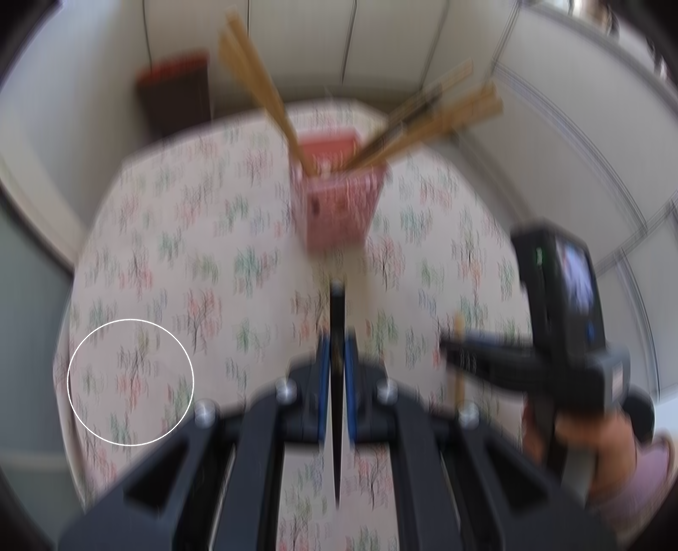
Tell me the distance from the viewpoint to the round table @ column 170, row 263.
Around 0.249 meters.
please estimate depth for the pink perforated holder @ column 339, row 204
Roughly 0.224 meters.
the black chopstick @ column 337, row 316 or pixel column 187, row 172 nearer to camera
That's the black chopstick @ column 337, row 316.
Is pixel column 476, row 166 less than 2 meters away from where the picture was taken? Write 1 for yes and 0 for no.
1
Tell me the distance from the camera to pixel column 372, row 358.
Somewhere near 0.234 meters.
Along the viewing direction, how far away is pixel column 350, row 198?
Roughly 0.223 meters.
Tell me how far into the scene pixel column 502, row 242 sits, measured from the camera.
Maybe 0.330 meters.
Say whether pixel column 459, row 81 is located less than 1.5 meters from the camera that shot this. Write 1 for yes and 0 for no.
1
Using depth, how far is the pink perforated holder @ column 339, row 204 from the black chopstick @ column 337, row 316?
That's roughly 0.130 meters.
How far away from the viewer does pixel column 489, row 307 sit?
Depth: 0.277 meters.
